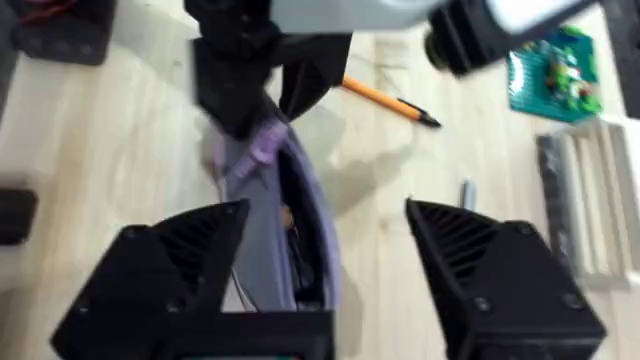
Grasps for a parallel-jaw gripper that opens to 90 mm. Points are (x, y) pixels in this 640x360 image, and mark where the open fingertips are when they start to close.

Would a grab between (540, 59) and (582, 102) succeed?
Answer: No

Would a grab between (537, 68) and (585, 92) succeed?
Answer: No

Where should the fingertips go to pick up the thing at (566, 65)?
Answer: [[548, 94], [584, 73]]

